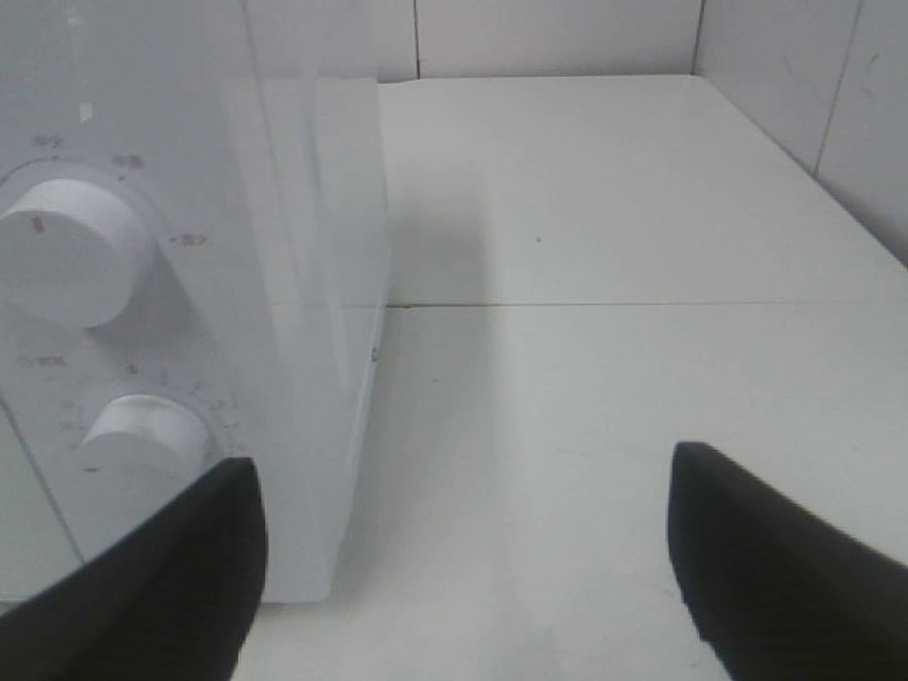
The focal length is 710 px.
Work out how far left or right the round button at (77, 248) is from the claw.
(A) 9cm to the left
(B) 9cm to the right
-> (A)
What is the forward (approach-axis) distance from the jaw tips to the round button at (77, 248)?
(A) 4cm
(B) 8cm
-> (B)
